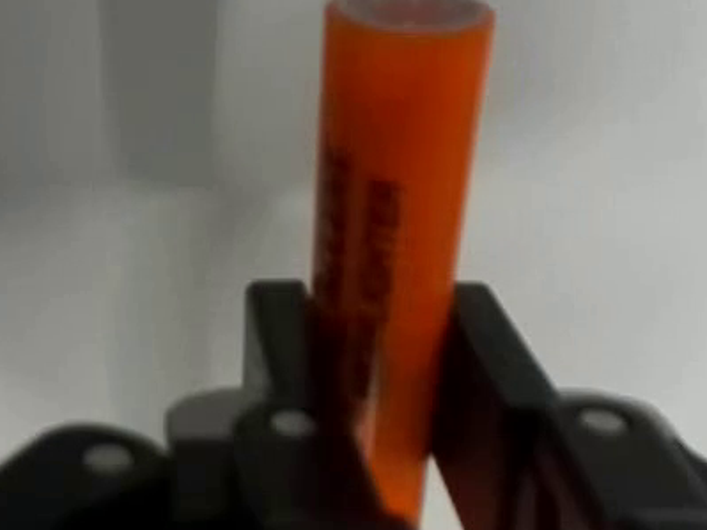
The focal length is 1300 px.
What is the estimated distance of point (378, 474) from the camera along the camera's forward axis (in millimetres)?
170

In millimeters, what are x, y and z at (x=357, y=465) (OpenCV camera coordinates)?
(0, 19, 124)

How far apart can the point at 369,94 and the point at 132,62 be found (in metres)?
0.075

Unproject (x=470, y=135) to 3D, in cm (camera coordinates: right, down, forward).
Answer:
(1.3, -1.5, 15.4)

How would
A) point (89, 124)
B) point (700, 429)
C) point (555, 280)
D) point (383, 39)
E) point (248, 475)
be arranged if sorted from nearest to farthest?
point (248, 475), point (383, 39), point (89, 124), point (555, 280), point (700, 429)

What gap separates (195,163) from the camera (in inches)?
8.67

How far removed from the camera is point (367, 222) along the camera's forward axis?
154 millimetres

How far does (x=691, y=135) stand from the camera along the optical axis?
0.237 metres

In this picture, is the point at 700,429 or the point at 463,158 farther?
the point at 700,429

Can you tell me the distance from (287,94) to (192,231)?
1.15 inches

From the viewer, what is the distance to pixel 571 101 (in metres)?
0.229

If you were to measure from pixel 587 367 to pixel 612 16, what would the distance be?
6.8cm

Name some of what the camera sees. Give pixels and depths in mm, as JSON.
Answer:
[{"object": "marker", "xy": [404, 137], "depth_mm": 148}]

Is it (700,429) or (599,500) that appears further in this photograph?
(700,429)

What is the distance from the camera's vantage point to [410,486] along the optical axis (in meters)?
0.174

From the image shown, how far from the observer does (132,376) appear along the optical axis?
23.5cm

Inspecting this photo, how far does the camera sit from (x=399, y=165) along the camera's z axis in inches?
5.90
